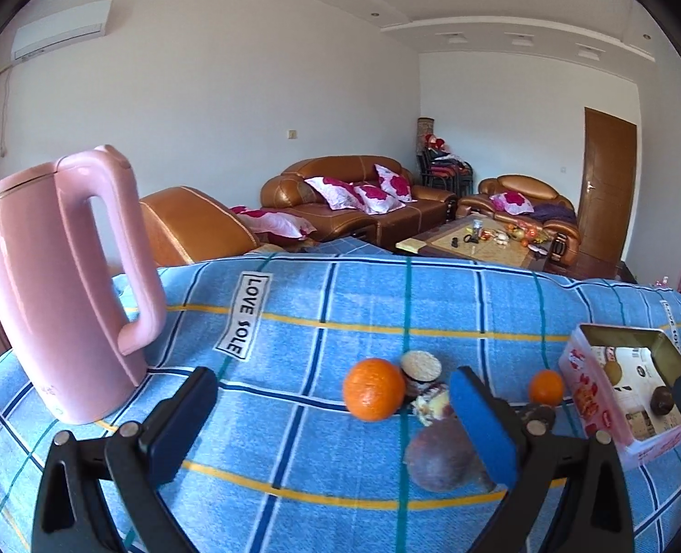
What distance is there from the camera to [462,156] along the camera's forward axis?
366.6 cm

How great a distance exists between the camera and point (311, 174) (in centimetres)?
237.1

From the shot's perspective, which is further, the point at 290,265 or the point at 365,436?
the point at 290,265

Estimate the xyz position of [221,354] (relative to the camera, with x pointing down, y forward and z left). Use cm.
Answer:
(7.1, 23.3, 10.9)

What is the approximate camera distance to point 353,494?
0.435ft

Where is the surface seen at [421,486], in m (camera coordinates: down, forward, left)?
(0.121, 0.123, -0.048)

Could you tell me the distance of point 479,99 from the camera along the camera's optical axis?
3.16m

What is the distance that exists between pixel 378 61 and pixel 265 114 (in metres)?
1.97

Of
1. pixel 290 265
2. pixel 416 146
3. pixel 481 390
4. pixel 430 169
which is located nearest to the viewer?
pixel 481 390

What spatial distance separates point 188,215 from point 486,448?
3.476 feet

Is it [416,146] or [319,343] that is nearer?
[319,343]

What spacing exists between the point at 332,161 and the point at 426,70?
2788 mm

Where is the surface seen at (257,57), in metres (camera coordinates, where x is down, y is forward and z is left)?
(-1.946, 1.831, 0.704)

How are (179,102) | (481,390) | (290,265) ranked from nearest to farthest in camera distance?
(481,390) < (290,265) < (179,102)

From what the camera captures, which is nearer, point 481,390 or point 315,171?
point 481,390

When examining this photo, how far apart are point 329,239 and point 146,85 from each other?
71.64 inches

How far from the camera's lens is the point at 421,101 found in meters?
3.75

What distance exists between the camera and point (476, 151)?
11.504 feet

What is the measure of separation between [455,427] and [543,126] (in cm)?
437.5

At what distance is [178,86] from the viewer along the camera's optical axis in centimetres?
147.5

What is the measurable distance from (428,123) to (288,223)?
3673 mm

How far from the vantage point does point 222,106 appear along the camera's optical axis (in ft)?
5.94

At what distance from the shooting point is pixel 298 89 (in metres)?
2.26
